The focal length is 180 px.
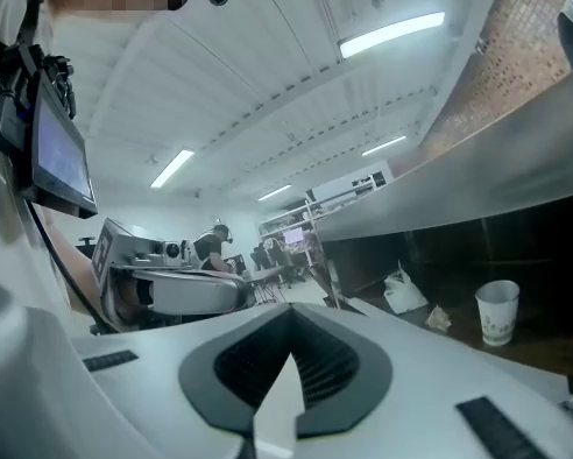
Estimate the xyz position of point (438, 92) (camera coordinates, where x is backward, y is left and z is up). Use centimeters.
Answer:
(-171.5, -240.0, 212.1)

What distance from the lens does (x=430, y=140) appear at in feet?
8.460

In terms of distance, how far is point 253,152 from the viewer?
2920 mm

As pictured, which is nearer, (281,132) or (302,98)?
(302,98)

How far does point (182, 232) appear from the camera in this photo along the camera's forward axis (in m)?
3.207

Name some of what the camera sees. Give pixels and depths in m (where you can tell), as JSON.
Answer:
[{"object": "paper cup", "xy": [497, 312]}, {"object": "white bag", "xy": [401, 292], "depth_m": 0.395}, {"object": "crumpled scrap", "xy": [436, 317], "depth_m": 0.267}]

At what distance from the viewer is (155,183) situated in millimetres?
2229

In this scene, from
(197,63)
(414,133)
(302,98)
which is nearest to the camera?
(197,63)

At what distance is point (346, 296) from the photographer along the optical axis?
61.0 cm

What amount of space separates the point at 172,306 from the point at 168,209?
374.1 centimetres

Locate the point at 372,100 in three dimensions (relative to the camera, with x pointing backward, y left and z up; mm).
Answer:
(-2104, -1309, 1964)

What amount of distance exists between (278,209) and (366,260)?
366.9cm

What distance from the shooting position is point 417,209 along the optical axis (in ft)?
0.633

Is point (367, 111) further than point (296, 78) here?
Yes

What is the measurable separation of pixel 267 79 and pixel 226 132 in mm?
994

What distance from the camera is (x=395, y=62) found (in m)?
1.365

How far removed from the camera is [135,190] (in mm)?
2598

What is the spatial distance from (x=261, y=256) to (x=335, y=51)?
3.848 m
